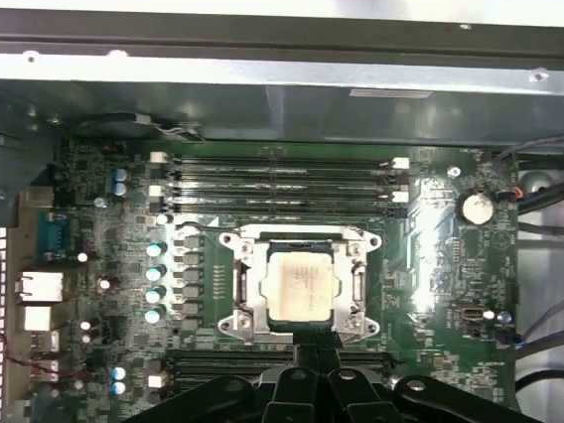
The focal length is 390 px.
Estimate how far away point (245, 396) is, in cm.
10.4
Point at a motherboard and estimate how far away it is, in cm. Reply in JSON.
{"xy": [192, 254], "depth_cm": 24.8}
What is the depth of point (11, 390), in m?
0.219
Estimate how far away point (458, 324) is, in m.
0.258
